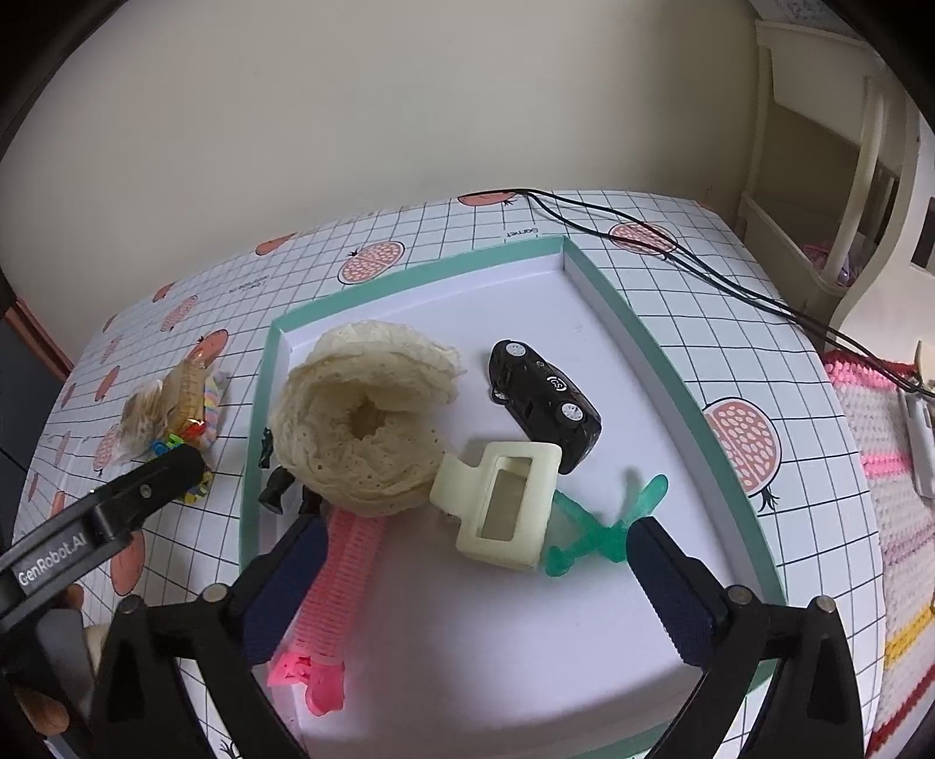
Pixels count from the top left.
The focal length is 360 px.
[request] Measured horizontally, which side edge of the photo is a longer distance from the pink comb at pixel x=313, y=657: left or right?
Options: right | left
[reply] right
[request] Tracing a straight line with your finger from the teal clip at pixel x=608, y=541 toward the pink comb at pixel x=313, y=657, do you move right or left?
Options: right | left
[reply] left
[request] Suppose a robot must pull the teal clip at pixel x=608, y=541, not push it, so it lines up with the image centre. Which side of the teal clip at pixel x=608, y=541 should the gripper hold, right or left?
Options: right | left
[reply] left
